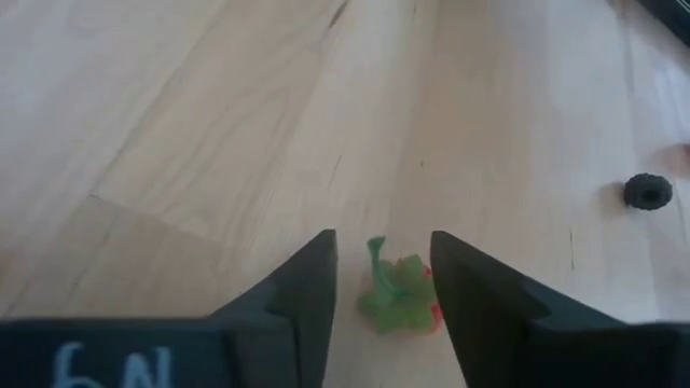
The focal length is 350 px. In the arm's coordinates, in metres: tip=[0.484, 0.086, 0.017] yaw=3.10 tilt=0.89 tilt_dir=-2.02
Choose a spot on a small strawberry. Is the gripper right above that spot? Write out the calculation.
Small strawberry: at (398, 296)
Where the gripper would land: (362, 259)
Error right in the picture: about 0.012 m
Error up in the picture: about -0.011 m
Picture right, in the arm's axes = (cos(yaw), sin(yaw)) = (cos(3.10), sin(3.10)) = (-0.999, 0.042)
Picture up, in the arm's axes = (-sin(yaw), cos(yaw)) = (-0.042, -0.999)
Move = error right * picture right + error up * picture up = 0.012 * (-0.999, 0.042) + (-0.011) * (-0.042, -0.999) = (-0.012, 0.011) m
Goal = tip + move = (0.484, 0.086) + (-0.012, 0.011) = (0.472, 0.097) m
Length of the move = sqrt((-0.012)^2 + 0.011^2) = 0.016 m
Lined up (within 0.02 m)? 0.016 < 0.02, so yes
